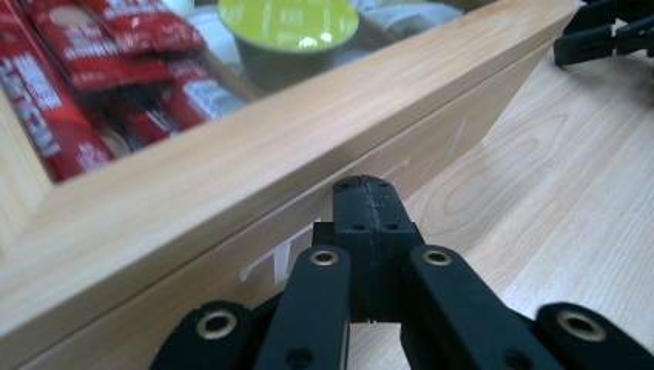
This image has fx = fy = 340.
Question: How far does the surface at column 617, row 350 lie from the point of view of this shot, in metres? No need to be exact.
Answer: 0.05 metres, roughly.

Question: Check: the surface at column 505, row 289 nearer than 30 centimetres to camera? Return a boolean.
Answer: True

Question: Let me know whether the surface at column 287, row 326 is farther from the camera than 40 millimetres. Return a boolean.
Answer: True

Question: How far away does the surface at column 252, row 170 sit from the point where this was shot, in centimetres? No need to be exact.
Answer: I'd say 8 centimetres.

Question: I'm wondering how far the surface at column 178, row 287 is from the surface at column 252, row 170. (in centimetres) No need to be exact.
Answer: Just about 3 centimetres.

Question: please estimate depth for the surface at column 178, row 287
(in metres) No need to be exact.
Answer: The camera is 0.08 metres from the surface at column 178, row 287.

